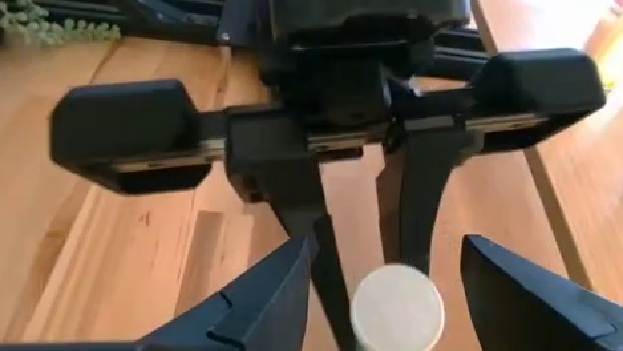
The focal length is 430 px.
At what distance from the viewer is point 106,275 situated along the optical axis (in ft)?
1.032

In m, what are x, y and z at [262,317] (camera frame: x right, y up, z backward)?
(-0.007, -0.021, -0.066)

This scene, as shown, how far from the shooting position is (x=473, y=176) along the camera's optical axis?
1.322 ft

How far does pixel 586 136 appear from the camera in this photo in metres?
0.234

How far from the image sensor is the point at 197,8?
20.00 inches

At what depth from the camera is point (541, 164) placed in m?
0.219

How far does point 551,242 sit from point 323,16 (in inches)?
13.54

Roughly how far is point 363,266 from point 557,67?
22.2cm

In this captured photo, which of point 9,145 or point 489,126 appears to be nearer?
point 489,126

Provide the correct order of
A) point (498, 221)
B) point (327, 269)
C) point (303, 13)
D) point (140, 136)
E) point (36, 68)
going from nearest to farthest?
point (303, 13)
point (140, 136)
point (327, 269)
point (498, 221)
point (36, 68)

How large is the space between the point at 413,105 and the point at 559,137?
5.04 inches

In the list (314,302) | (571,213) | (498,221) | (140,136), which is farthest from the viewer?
(498,221)

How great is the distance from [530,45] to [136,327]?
1.088 feet

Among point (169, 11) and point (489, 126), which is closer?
point (489, 126)

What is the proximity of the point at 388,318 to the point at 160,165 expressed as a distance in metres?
0.094

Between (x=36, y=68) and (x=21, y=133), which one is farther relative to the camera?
(x=36, y=68)

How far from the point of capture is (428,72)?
0.494 m

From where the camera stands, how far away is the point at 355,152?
0.170 metres

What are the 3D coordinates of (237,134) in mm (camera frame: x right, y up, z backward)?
(-24, 13, -142)

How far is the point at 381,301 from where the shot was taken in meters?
0.120

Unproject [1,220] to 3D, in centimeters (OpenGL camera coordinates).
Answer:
(-22.6, -3.3, -33.6)

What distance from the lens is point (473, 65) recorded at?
1.610ft
